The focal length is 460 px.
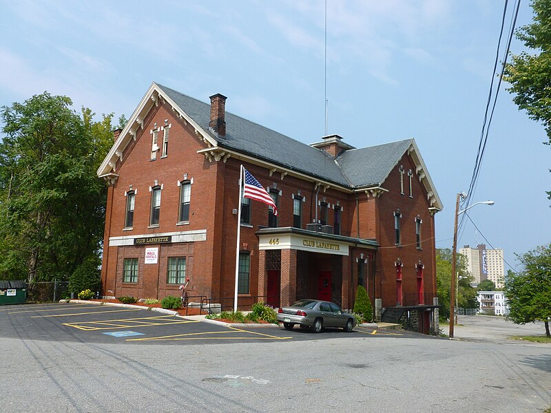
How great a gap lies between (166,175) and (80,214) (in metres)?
11.6

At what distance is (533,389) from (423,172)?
106 feet

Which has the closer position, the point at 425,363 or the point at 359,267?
the point at 425,363

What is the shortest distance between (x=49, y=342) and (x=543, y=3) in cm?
1850

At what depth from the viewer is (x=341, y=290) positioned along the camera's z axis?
28.6 metres

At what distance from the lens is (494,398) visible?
8797 millimetres

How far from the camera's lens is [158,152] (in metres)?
29.2

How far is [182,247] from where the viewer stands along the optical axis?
2633cm

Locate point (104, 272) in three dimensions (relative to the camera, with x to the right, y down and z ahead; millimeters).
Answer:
(-11523, 4428, 31172)

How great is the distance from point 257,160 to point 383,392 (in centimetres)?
1895

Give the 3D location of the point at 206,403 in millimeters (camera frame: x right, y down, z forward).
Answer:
(-1116, 3170, 7465)

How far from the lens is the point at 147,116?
30.5 metres

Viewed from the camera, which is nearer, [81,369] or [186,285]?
[81,369]

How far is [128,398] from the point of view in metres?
7.52

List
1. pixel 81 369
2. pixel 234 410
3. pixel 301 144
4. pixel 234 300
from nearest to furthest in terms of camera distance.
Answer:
1. pixel 234 410
2. pixel 81 369
3. pixel 234 300
4. pixel 301 144

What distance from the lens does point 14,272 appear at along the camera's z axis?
35.4 meters

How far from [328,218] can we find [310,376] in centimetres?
2294

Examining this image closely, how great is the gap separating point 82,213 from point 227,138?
1613 cm

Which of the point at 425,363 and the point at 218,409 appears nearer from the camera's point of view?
the point at 218,409

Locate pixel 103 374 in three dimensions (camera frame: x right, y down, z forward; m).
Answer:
(-3.44, 3.37, 9.27)

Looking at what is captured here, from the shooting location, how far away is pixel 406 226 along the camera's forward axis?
37.4 m

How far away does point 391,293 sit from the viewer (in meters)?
34.3

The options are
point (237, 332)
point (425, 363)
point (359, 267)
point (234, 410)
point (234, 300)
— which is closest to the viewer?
point (234, 410)
